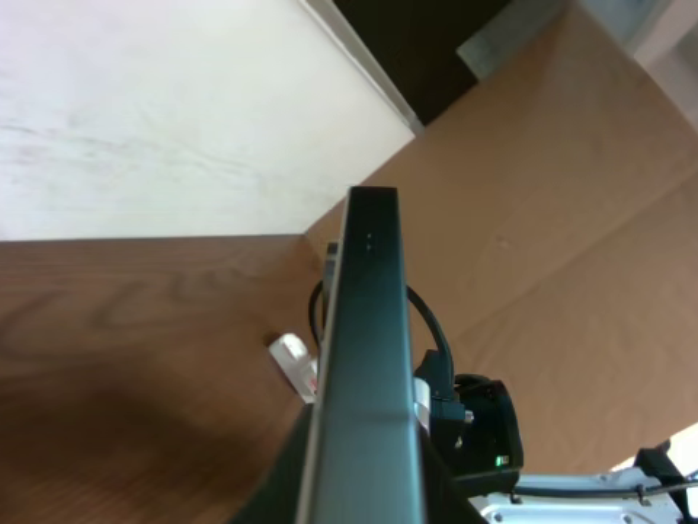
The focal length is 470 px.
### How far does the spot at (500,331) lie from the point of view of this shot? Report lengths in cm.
100.2 centimeters

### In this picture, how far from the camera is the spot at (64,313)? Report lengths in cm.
46.8 centimeters

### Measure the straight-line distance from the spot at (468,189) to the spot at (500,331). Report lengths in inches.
12.2 inches

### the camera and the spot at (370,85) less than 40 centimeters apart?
No

